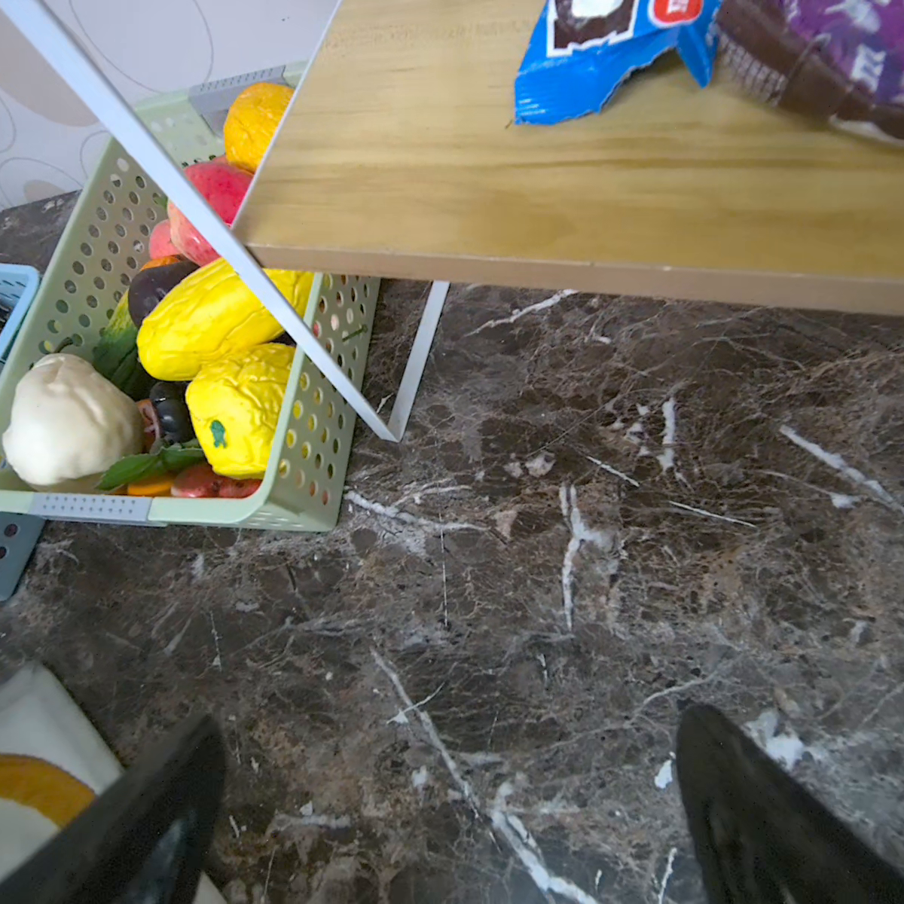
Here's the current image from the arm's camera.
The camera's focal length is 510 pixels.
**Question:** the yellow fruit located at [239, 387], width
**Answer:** It's about 5.0 centimeters across.

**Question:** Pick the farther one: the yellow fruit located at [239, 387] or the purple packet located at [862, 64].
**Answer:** Probably the yellow fruit.

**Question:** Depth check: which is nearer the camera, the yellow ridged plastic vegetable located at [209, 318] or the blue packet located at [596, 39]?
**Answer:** Closer: the blue packet

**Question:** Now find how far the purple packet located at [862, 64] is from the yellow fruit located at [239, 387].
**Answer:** Somewhere around 24.7 centimeters.

